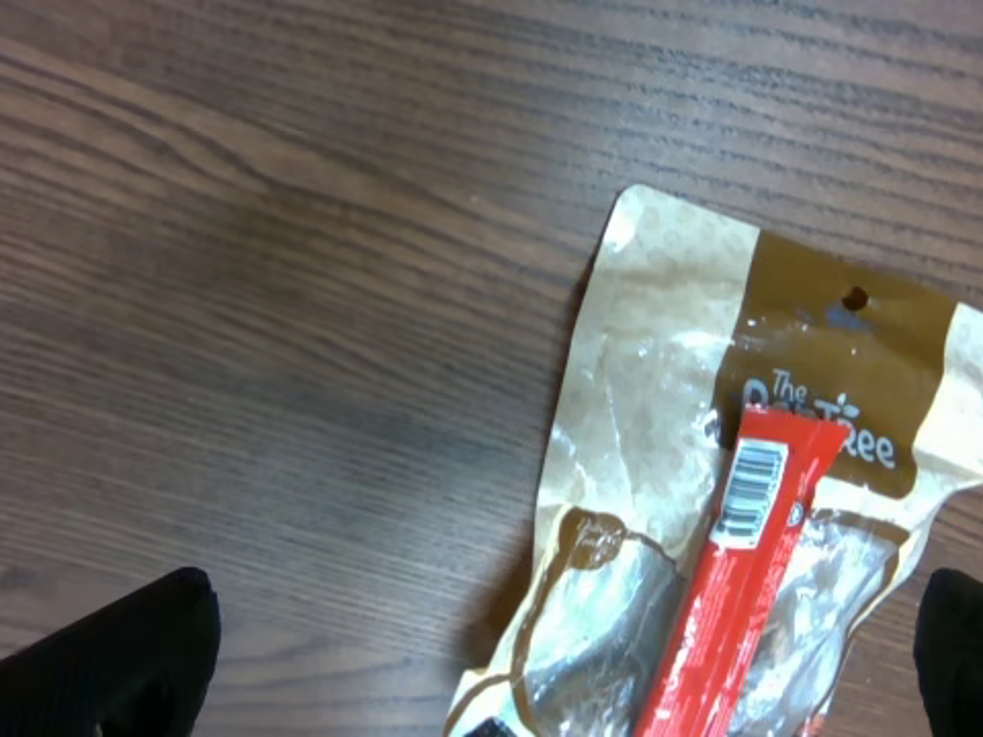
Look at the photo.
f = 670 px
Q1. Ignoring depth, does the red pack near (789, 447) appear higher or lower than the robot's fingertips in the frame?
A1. higher

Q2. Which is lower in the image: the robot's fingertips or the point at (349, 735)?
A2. the point at (349, 735)

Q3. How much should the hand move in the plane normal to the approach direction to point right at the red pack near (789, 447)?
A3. right by 0.065 m, then down by 0.029 m

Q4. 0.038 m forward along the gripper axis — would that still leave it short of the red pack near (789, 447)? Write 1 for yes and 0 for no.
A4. 1

